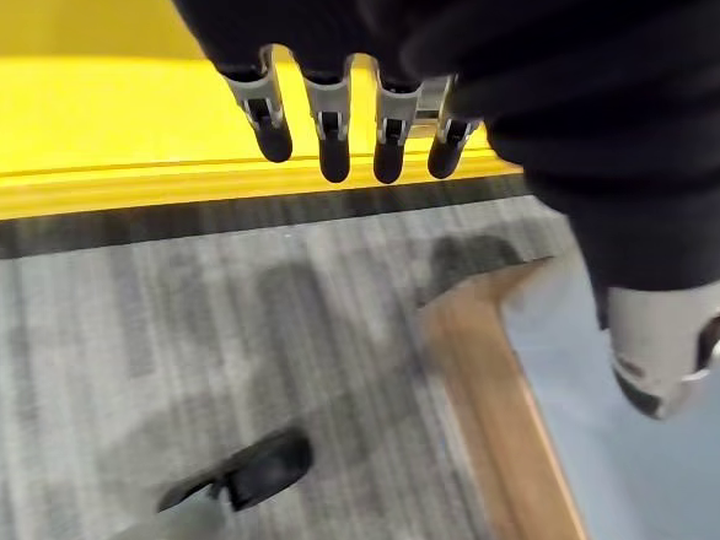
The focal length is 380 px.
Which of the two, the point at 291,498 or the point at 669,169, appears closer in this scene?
the point at 669,169

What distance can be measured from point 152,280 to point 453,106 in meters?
0.54

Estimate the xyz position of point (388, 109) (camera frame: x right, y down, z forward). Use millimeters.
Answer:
(10, -54, 132)

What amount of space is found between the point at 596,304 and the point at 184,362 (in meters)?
0.52

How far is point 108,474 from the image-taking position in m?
0.44

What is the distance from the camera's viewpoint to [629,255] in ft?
0.20

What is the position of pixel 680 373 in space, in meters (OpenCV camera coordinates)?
(0.062, 0.020, 0.071)

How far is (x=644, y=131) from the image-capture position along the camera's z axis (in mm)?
48

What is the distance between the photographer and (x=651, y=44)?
4.2 centimetres

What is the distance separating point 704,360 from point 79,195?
0.41m

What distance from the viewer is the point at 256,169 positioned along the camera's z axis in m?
0.38

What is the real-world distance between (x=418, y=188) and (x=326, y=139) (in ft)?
1.79

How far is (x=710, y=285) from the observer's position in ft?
0.19

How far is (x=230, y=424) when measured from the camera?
1.607 feet

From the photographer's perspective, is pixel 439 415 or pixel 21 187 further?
pixel 439 415

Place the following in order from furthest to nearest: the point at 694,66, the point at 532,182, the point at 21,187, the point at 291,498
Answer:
the point at 291,498, the point at 21,187, the point at 532,182, the point at 694,66

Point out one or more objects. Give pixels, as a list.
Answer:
- wooden pallet (500, 403)

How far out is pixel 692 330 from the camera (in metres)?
0.06
